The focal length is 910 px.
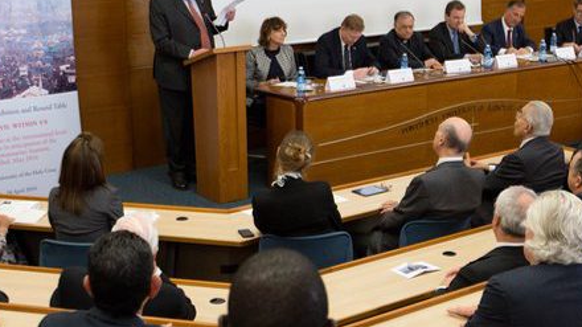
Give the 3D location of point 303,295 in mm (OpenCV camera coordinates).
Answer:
(22, 237, 1631)

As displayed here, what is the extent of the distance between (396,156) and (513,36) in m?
2.54

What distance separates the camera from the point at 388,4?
9.54 meters

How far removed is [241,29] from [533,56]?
9.80ft

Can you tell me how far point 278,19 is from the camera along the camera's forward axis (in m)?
8.11

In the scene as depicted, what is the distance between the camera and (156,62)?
25.3 feet

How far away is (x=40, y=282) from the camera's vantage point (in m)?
4.01

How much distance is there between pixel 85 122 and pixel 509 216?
5197mm

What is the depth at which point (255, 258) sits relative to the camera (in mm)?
1722

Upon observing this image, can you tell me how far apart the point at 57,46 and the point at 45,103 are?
0.47m

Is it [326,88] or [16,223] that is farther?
[326,88]

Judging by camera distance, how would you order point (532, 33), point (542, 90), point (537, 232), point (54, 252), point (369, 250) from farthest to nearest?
point (532, 33) > point (542, 90) > point (369, 250) > point (54, 252) > point (537, 232)

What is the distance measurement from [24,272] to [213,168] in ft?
10.4

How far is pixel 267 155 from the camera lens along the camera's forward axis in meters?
7.83

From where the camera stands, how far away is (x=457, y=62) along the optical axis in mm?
8368

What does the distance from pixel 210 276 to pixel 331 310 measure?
53.4 inches

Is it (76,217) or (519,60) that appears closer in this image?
(76,217)

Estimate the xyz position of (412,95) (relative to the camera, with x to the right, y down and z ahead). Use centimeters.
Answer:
(106, -59, 797)

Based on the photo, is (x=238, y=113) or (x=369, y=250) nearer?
(x=369, y=250)

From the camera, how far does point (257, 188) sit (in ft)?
25.5

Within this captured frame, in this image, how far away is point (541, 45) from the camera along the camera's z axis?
9.05m

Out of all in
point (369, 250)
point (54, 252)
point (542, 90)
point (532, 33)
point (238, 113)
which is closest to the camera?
point (54, 252)

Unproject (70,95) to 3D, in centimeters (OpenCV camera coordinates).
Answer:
(-182, -56, 747)
